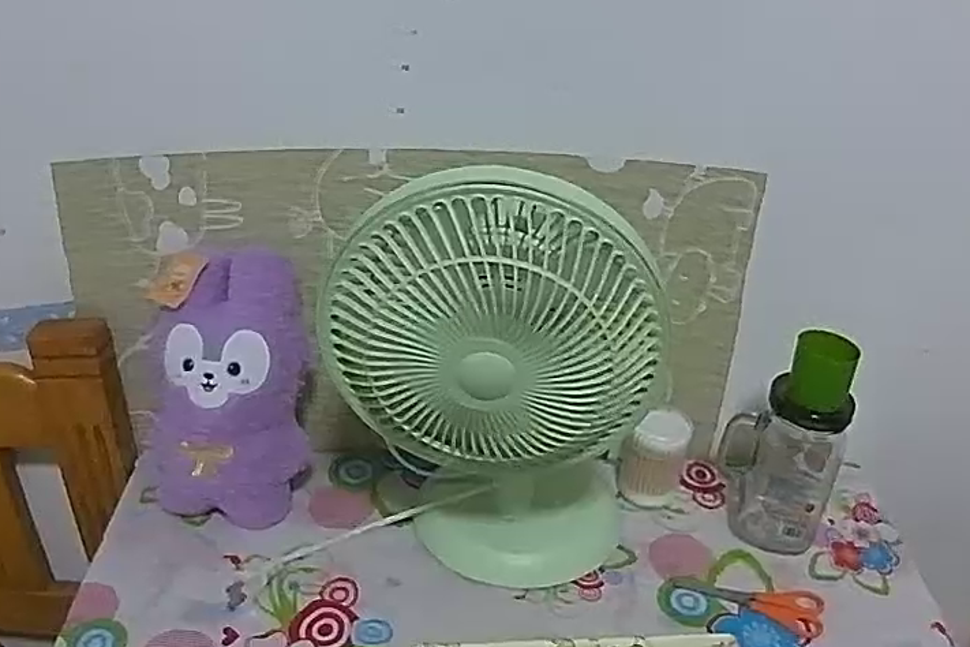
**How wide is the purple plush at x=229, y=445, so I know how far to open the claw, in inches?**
4.3 in

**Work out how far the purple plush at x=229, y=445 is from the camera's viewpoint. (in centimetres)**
65.8 cm

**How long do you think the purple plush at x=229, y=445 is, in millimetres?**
220 mm

